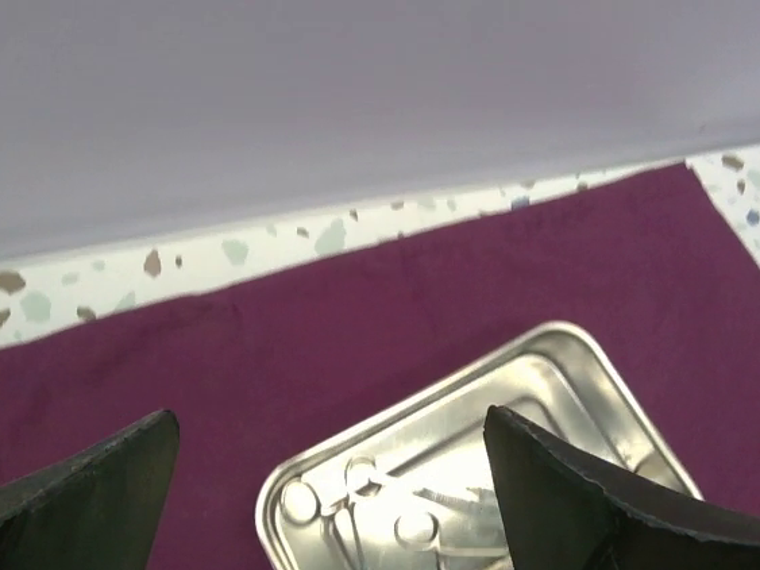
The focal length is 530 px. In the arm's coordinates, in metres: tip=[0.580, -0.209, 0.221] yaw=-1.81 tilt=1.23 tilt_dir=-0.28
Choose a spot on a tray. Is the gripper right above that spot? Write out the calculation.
Tray: pixel (381, 527)
Spot straight below the gripper: (311, 486)
Gap right in the picture: about 0.044 m
Gap up in the picture: about -0.024 m
Picture right, in the arm's axes = (cos(yaw), sin(yaw)) = (cos(-1.81), sin(-1.81)) = (-0.237, -0.972)
Picture up, in the arm's axes = (-sin(yaw), cos(yaw)) = (0.972, -0.237)
Move = gap right * picture right + gap up * picture up = 0.044 * (-0.237, -0.972) + (-0.024) * (0.972, -0.237) = (-0.034, -0.037) m
Target = tip + move = (0.580, -0.209) + (-0.034, -0.037) = (0.546, -0.246) m
Distance to move = sqrt((-0.034)^2 + (-0.037)^2) = 0.050 m
Lined up (within 0.02 m)? 0.050 >= 0.02, so no
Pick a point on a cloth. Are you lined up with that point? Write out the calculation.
Cloth: pixel (266, 365)
Spot straight below the gripper: (311, 486)
Gap right in the picture: about -0.033 m
Gap up in the picture: about 0.079 m
Picture right, in the arm's axes = (cos(yaw), sin(yaw)) = (cos(-1.81), sin(-1.81)) = (-0.237, -0.972)
Picture up, in the arm's axes = (-sin(yaw), cos(yaw)) = (0.972, -0.237)
Move = gap right * picture right + gap up * picture up = -0.033 * (-0.237, -0.972) + 0.079 * (0.972, -0.237) = (0.085, 0.013) m
Target = tip + move = (0.580, -0.209) + (0.085, 0.013) = (0.665, -0.196) m
Distance to move = sqrt(0.085^2 + 0.013^2) = 0.086 m
Lined up (within 0.02 m)? 0.086 >= 0.02, so no
